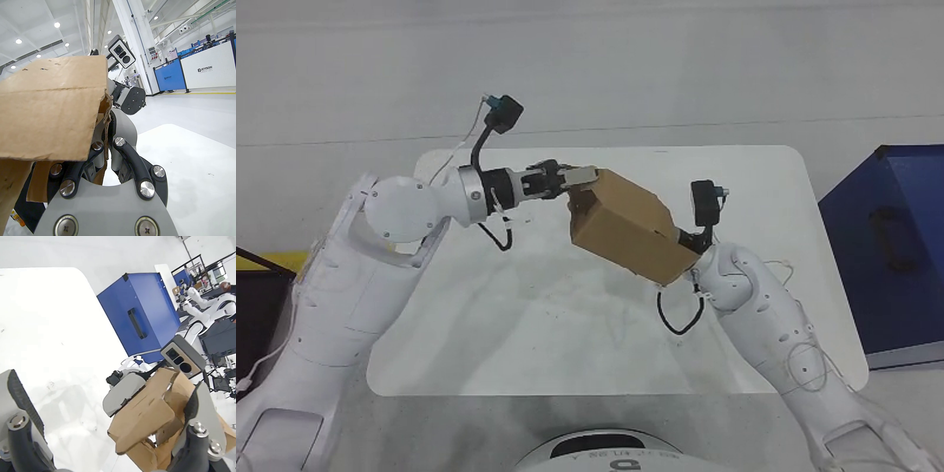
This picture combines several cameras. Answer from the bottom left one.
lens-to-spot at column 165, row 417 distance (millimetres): 116
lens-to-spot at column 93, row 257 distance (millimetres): 2231
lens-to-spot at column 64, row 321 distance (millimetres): 531
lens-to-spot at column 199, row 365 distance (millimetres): 252
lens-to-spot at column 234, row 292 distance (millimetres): 2129
